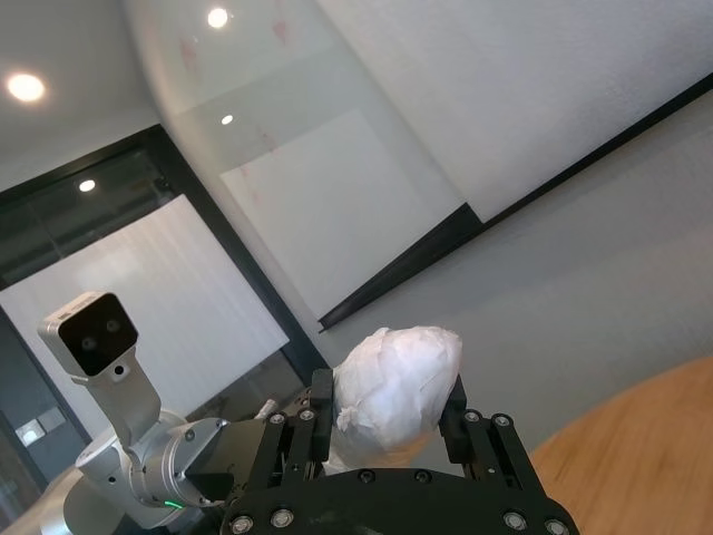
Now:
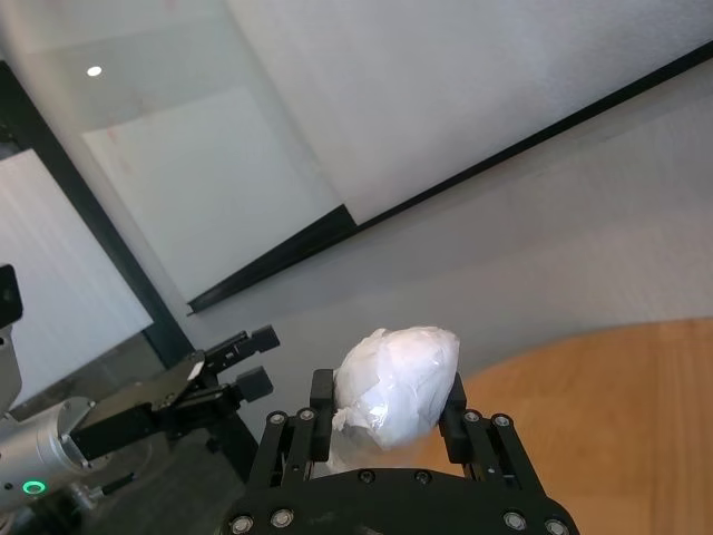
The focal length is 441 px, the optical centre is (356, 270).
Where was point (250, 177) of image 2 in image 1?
[368, 191]
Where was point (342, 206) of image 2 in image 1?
[465, 205]
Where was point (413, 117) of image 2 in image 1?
[537, 96]
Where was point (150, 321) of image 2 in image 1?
[287, 340]
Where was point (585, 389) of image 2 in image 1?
out of view
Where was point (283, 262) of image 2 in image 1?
[407, 272]
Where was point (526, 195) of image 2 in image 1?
[689, 161]
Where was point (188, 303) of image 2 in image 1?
[319, 321]
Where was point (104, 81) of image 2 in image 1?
[236, 126]
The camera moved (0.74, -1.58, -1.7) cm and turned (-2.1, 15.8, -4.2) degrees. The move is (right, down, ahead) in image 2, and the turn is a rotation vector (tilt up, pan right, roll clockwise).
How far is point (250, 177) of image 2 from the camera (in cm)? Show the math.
Match in image 1: (368, 191)
Lens distortion: small
Corrected for the turn = (368, 191) rotated by (2.1, -15.8, 4.2) degrees = (251, 168)
Shift in y = 168 − 177 = -9 px, too small to triangulate
Depth ≈ 96.1 cm
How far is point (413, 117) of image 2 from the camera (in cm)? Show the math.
Match in image 1: (537, 96)
Lens distortion: small
Corrected for the turn = (537, 96) rotated by (2.1, -15.8, 4.2) degrees = (420, 99)
Shift in y = 99 − 117 = -18 px
Pixels from centre = 99 − 270 = -171 px
Depth = (focal length × move down − pixels from centre × move ahead) ÷ shift = (441 × (-1.58) − (-171) × (-1.7)) ÷ (-18) = (-696.78 − 290.7) ÷ (-18) = -987.48 ÷ (-18) = 54.9 cm
